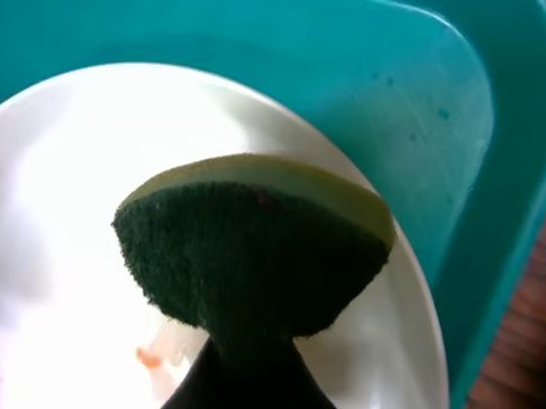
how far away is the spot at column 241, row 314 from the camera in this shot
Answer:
7.3 cm
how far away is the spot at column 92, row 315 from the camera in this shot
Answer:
13.7 cm
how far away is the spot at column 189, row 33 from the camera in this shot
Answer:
12.6 cm
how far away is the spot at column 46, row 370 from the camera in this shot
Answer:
14.3 cm
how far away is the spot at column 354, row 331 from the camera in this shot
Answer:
11.0 cm
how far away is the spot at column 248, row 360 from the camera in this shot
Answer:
7.1 cm
